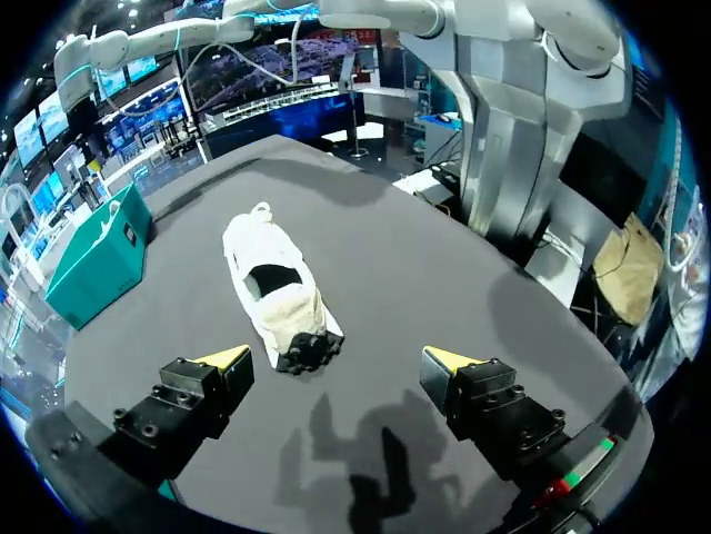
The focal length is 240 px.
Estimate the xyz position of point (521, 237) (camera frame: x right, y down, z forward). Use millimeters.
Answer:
(572, -95, 620)

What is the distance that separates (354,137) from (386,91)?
222.9 cm

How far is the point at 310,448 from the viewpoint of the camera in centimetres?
18.9

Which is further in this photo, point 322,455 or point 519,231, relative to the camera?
point 519,231

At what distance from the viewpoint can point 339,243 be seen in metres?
0.393

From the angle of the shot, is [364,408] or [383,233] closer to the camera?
[364,408]

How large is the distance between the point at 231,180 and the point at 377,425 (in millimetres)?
712

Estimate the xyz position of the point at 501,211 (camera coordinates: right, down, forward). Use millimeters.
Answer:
(454, -162, 579)

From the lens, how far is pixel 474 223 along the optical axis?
26.42 inches

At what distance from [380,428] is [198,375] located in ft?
0.684

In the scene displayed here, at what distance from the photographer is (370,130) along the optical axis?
3.154 metres

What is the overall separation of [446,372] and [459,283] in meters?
0.266

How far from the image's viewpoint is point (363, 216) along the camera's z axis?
1.432ft

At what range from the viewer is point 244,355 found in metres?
0.100

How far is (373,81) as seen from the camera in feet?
12.261

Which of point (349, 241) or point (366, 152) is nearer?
point (349, 241)

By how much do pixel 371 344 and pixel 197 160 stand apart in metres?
4.747

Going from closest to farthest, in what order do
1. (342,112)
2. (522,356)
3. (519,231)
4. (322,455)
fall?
(322,455) < (522,356) < (519,231) < (342,112)

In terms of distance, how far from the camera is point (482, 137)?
1.669 ft

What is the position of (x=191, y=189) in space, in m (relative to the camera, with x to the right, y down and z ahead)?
(-0.531, -0.259, 0.637)

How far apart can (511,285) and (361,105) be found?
9.547ft

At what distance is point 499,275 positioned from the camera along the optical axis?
31.9cm

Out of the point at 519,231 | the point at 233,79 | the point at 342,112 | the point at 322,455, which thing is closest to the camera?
the point at 322,455
